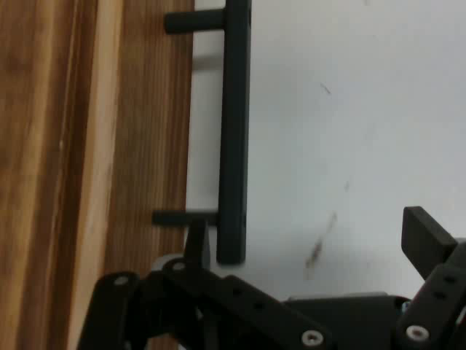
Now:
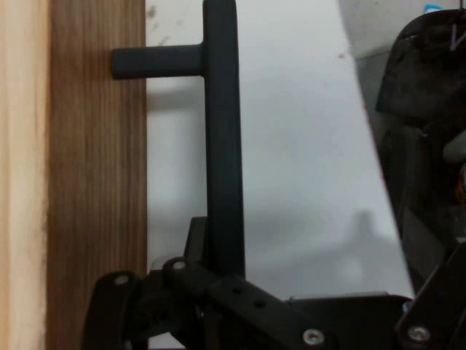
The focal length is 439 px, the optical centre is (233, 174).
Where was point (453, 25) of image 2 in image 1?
out of view
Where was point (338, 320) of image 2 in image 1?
on the gripper
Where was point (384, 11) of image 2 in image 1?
out of view
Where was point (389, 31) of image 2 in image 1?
out of view
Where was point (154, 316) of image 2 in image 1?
moved
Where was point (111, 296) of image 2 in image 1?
on the gripper
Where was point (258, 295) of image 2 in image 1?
on the gripper
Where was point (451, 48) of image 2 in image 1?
out of view
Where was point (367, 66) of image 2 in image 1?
out of view
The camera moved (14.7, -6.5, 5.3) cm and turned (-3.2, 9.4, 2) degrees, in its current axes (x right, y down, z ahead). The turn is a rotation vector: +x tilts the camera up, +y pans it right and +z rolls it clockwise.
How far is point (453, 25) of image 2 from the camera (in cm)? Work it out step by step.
Same point in image 1: out of view, so can't triangulate
Depth ≈ 60.7 cm
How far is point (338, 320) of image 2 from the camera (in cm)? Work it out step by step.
Same point in image 1: it moves with the camera, so can't triangulate
Depth ≈ 10.8 cm
